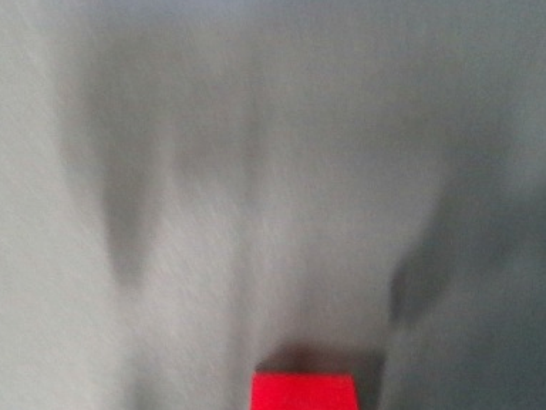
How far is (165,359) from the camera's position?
185 millimetres

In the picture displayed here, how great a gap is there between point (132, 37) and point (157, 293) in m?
0.079

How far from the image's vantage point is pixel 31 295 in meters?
0.177

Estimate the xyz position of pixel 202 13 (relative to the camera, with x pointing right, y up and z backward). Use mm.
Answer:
(-18, 48, -142)

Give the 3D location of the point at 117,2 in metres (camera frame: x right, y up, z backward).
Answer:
(-0.040, 0.052, -0.141)

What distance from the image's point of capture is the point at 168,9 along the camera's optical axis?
14.1cm

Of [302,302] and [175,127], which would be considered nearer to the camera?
[175,127]

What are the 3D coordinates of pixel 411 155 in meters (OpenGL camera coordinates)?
(0.037, 0.013, -0.155)

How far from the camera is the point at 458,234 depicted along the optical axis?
6.46 inches

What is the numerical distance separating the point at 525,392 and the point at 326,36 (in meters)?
0.133

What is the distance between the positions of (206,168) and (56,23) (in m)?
0.055

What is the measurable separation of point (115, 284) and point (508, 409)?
0.139 meters

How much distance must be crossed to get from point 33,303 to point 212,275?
0.064 m

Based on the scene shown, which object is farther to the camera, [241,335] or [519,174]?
[241,335]

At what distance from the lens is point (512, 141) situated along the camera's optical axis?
0.153 m

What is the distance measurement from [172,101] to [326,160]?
1.78 inches

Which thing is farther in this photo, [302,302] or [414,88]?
[302,302]

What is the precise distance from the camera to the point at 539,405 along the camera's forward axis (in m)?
0.188

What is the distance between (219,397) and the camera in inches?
7.51

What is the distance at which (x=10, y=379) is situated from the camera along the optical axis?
0.630ft

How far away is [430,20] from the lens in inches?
5.57
